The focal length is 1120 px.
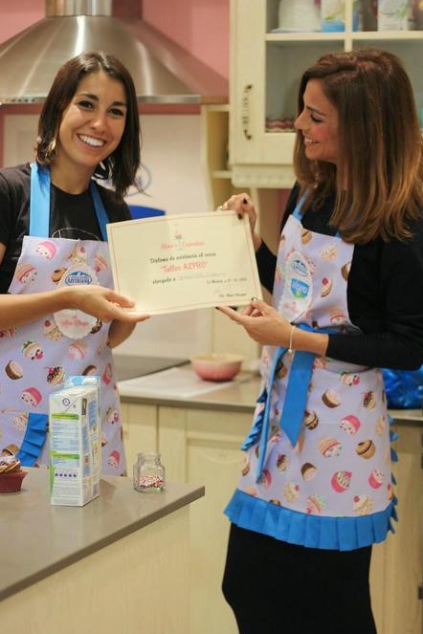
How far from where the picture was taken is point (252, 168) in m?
3.22

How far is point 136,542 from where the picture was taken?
1.68m

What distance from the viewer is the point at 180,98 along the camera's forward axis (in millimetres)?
3169

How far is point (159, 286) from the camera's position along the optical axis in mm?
2242

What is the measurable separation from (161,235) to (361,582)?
0.85m

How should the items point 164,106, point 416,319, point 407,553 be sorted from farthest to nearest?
point 164,106 → point 407,553 → point 416,319

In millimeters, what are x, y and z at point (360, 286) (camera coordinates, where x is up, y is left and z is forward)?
(62, -303, 2279)

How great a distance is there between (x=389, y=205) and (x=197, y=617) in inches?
57.2

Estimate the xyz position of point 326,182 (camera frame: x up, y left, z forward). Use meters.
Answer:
(0.29, -0.25, 2.38)

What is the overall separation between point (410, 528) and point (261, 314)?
2.96ft

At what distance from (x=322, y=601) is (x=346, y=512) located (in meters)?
0.20

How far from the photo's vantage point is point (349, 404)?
2.34 metres

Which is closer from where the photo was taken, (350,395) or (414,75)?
(350,395)

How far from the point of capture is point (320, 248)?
2.31 m

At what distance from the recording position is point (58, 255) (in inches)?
89.6

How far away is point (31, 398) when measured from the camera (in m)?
2.27

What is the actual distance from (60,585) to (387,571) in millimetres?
1595

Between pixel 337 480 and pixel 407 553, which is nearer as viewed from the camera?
pixel 337 480

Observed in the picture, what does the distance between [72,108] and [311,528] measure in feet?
3.28

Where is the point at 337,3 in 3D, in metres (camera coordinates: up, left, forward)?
(0.87, -0.35, 3.10)

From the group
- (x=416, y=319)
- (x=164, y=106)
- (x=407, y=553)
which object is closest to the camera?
(x=416, y=319)

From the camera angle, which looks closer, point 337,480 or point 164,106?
point 337,480

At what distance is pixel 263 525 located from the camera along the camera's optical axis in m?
2.36
